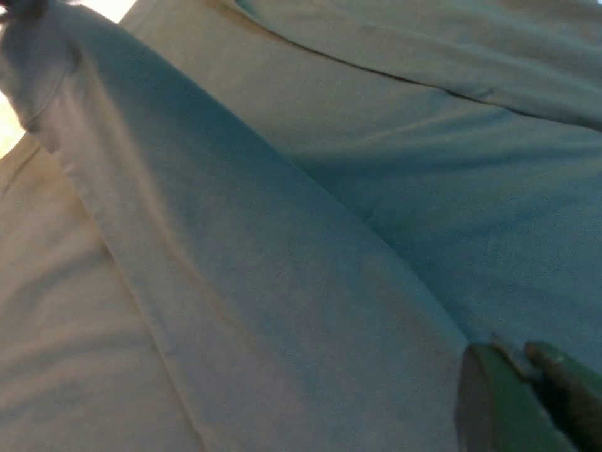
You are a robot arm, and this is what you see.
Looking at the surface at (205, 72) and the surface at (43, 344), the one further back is the surface at (205, 72).
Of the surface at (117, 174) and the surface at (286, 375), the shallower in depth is the surface at (286, 375).
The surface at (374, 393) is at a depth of 0.354m.
